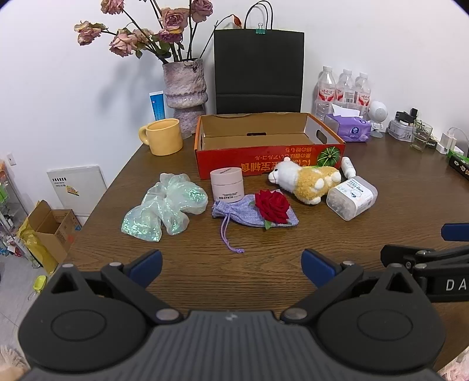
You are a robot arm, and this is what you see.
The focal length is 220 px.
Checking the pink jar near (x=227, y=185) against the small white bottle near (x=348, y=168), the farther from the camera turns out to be the small white bottle.
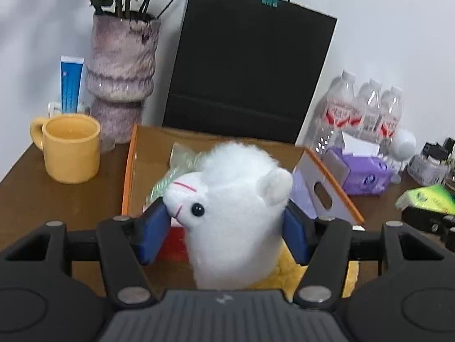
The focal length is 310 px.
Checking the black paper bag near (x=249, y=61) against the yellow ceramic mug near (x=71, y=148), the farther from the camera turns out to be the black paper bag.
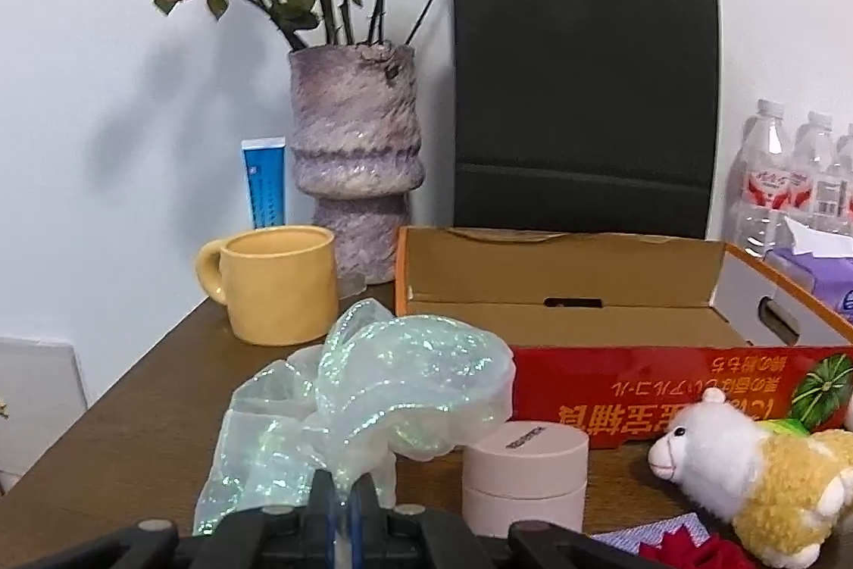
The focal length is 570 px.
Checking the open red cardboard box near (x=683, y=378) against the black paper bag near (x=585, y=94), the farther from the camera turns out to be the black paper bag.
